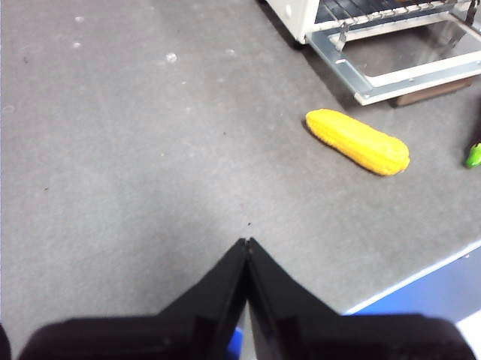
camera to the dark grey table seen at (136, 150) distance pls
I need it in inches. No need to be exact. 17 inches.
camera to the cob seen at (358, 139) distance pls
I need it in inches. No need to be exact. 16 inches.
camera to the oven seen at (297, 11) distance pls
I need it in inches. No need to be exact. 20 inches.
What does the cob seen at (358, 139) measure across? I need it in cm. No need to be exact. 4 centimetres.
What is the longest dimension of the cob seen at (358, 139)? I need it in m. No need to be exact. 0.13 metres.
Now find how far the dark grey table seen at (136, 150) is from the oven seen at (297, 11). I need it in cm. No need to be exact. 31 centimetres.
